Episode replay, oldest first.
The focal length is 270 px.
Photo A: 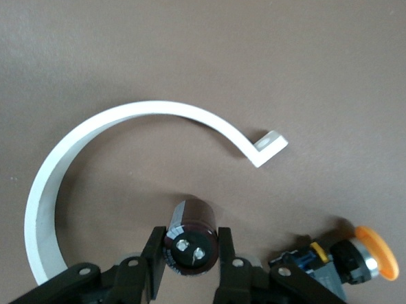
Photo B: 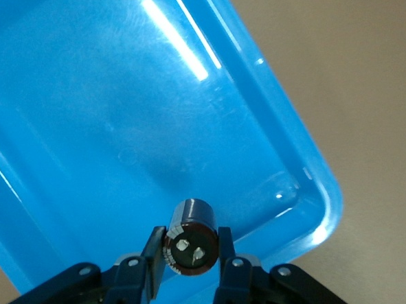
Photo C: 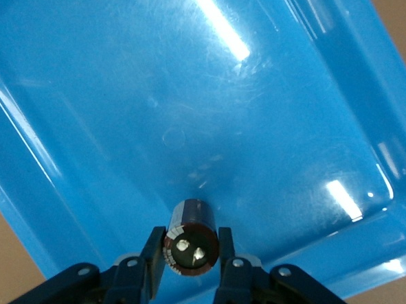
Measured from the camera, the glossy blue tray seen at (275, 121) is 17.6 centimetres away.
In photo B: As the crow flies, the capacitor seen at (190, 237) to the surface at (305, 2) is 19.8 centimetres.
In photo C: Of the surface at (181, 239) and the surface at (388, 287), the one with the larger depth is the surface at (388, 287).
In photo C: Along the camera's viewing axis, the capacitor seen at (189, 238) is 14.1 centimetres out.
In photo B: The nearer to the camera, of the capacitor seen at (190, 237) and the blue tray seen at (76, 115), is the capacitor.
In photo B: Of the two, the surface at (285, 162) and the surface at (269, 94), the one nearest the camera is the surface at (269, 94).
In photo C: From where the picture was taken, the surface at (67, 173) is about 21.1 centimetres away.
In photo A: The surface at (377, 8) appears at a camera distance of 18.3 centimetres.
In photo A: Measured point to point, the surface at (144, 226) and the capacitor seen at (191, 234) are 5.8 centimetres apart.
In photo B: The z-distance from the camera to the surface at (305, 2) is 20.8 centimetres.
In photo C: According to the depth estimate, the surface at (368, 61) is 13.3 centimetres from the camera.
